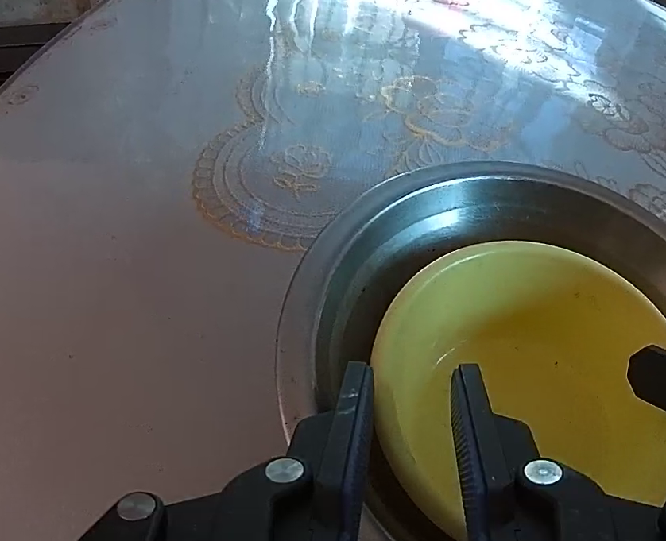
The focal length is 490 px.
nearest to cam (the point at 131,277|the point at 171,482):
The point at 171,482
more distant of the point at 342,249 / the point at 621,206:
The point at 621,206
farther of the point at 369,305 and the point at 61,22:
The point at 61,22
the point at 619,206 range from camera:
17.7 cm
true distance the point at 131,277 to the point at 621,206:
21.4 cm
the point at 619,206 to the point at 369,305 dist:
11.4 cm
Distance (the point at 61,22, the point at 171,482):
147.9 cm
